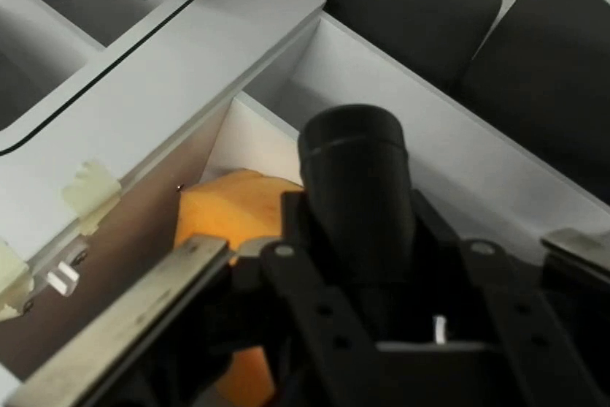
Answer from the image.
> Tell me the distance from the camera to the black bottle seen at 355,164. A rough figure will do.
145 mm from the camera.
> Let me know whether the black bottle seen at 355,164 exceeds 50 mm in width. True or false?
false
